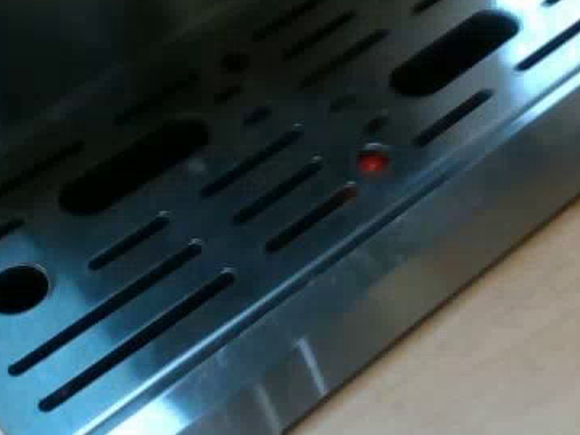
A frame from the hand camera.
[request] Compute the depth of point (240, 95) in camera coordinates.
[reply] 333 mm.
[request] Range to point (363, 316)?
[reply] 284 mm.
[request] Could you estimate how far point (157, 319) is from the camera?
[reply] 271 mm.
[request] camera to point (47, 260) distance pls
[reply] 287 mm.
[request] How far is point (482, 24) from where the picture was taken?
[reply] 354 mm.
[request] What's the range from the camera to point (73, 221)?
[reply] 298 mm.
[request] Tell me the distance between point (157, 319) and point (118, 39).
[reply] 113 mm.
